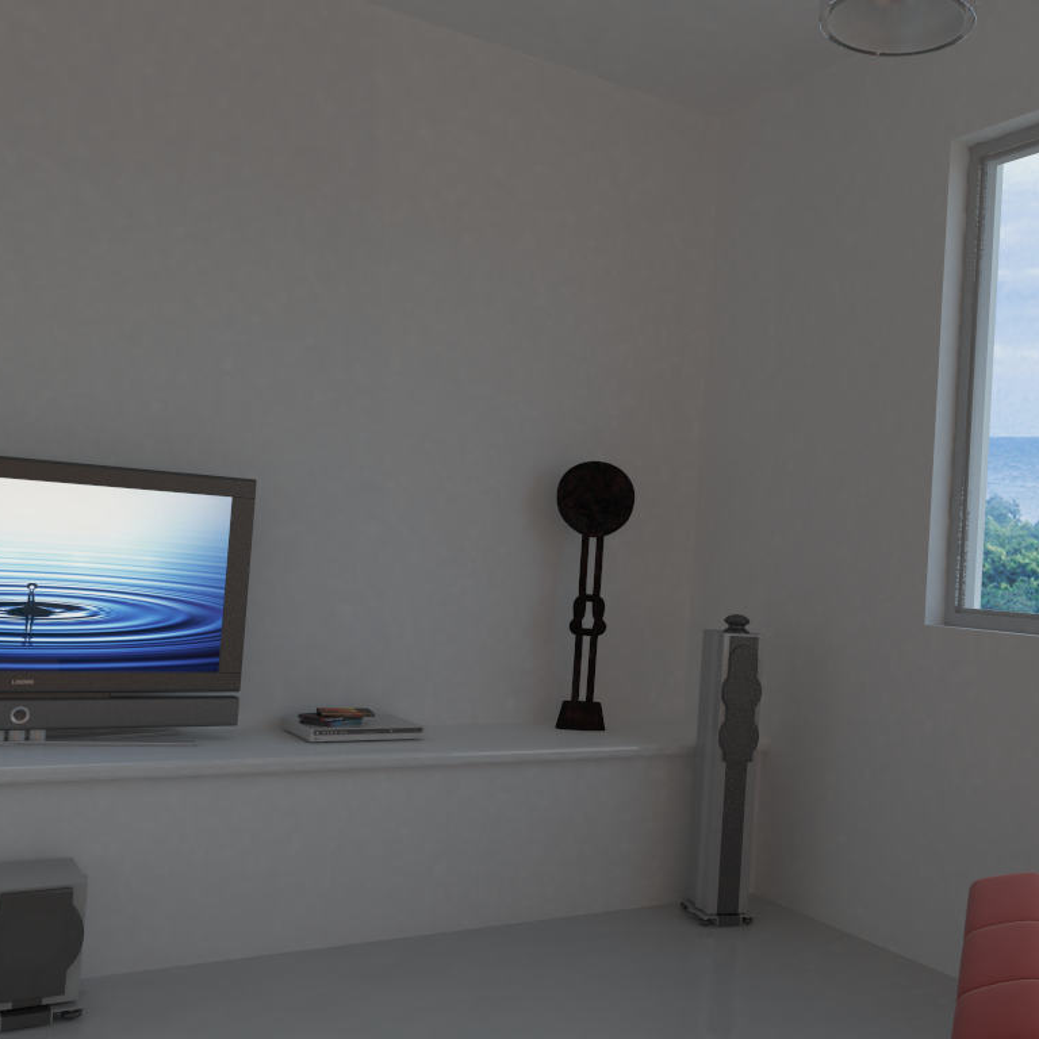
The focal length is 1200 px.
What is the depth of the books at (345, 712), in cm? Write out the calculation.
Endpoints: (316, 712), (374, 713)
Actual size ≈ 21.7 cm
Apparent size = sqrt((374 - 316)^2 + (713 - 712)^2) = 58 px
Distance = focal length * actual size / apparent size = 1200 * 21.7 / 58 = 449.0 cm
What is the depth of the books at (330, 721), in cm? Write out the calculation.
Endpoints: (298, 719), (361, 723)
Actual size ≈ 23.3 cm
Apparent size = sqrt((361 - 298)^2 + (723 - 719)^2) = 63 px
Distance = focal length * actual size / apparent size = 1200 * 23.3 / 63 = 443.8 cm
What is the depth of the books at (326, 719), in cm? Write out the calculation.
Endpoints: (297, 717), (362, 721)
Actual size ≈ 23.7 cm
Apparent size = sqrt((362 - 297)^2 + (721 - 717)^2) = 65 px
Distance = focal length * actual size / apparent size = 1200 * 23.7 / 65 = 437.5 cm
